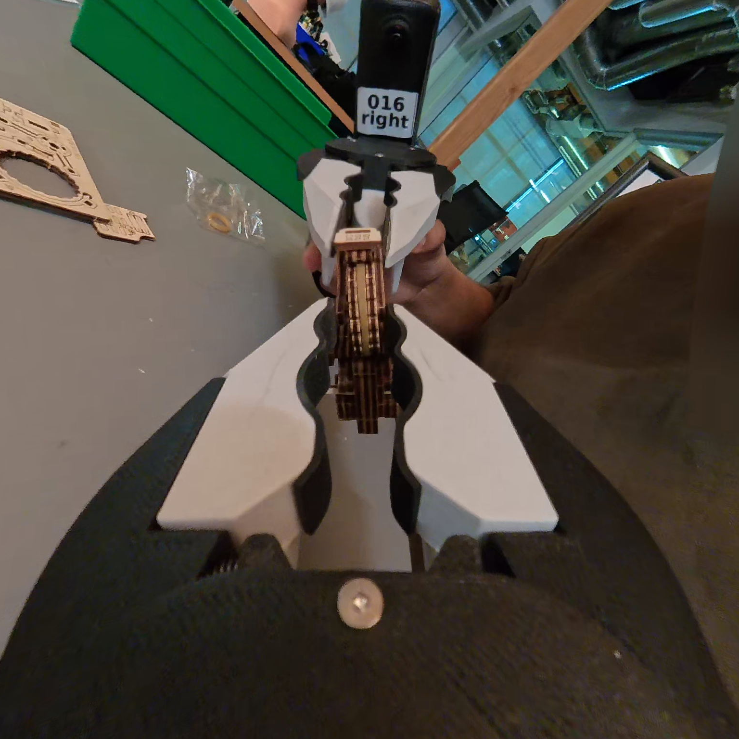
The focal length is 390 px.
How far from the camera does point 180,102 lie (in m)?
0.36

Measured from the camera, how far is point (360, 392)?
13.9cm

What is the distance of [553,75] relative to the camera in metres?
4.15

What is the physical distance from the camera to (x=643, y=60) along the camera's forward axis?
270.4 cm

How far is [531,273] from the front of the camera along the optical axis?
14.18 inches

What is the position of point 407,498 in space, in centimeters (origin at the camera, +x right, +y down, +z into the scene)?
(0.7, 2.4, 7.7)

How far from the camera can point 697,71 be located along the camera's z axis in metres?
2.74

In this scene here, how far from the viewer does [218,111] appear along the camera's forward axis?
369 millimetres

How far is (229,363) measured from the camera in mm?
216

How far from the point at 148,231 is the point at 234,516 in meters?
0.23

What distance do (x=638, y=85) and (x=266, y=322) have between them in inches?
179.52

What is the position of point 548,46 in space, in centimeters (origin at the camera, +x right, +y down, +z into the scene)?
(107.7, -194.2, 218.0)

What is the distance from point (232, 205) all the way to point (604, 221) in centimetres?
30.6

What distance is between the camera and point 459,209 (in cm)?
232.3

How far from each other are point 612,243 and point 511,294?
9.3cm

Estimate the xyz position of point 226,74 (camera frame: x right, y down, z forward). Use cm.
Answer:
(-13.6, -28.1, 34.5)

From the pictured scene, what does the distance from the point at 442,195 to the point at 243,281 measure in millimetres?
159

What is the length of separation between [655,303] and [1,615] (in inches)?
12.57
